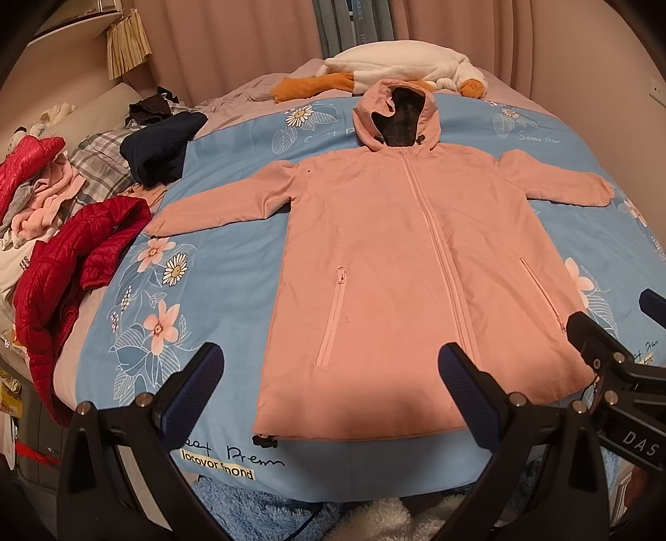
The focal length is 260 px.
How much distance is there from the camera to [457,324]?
0.253 m

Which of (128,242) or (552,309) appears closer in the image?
(552,309)

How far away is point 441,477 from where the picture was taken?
0.162 m

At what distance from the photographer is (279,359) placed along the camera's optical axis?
0.837 ft

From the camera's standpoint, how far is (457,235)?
0.327 m

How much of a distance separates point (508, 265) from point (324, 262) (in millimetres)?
248

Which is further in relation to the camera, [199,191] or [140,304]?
[199,191]

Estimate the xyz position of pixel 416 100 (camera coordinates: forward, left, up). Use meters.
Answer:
(0.476, -0.192, 0.406)

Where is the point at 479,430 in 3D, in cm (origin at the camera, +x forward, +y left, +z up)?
(6.6, -5.1, -5.4)

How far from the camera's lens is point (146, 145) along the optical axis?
20.28 inches

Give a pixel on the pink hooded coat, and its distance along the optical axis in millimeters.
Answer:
(400,266), 312 millimeters

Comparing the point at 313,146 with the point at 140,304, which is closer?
the point at 140,304

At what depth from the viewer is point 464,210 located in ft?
1.175

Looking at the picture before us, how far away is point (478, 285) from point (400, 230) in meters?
0.132

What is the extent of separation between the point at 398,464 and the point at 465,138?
663 mm

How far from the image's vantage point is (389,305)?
28.1 centimetres

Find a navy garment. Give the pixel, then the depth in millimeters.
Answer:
(160, 144), 541 millimeters

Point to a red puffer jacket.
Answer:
(75, 266)

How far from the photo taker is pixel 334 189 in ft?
1.378

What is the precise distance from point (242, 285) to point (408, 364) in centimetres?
23.2

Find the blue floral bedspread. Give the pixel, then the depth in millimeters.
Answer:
(217, 266), 365 millimeters
